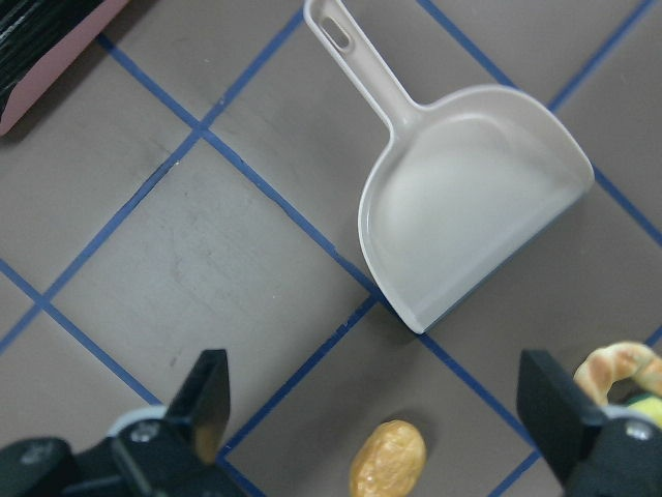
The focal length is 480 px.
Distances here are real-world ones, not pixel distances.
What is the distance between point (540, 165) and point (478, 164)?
0.060 metres

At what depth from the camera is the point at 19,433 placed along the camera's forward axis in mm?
471

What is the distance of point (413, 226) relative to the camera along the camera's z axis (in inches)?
18.21

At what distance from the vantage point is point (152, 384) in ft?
1.558

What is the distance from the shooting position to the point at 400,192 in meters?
0.466

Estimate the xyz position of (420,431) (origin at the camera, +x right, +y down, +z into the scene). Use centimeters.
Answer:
(8.6, 18.6, 48.4)

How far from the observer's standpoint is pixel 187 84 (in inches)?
18.37

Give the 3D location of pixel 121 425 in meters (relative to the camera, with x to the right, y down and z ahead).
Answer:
(-0.044, 0.036, 0.098)

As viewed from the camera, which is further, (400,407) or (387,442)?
(400,407)

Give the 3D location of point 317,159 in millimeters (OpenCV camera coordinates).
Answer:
(-18, -86, 474)

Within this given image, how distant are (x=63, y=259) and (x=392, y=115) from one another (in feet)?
1.158

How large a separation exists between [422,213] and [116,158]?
0.303m

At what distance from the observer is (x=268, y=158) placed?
1.548 feet

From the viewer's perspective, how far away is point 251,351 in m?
0.477

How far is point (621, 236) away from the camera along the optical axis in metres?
0.482

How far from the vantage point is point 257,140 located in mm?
471

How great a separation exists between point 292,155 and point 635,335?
39.4 cm

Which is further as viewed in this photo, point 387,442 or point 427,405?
point 427,405

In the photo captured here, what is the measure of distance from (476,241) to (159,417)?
399 millimetres

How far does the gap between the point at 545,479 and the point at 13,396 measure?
1.772ft
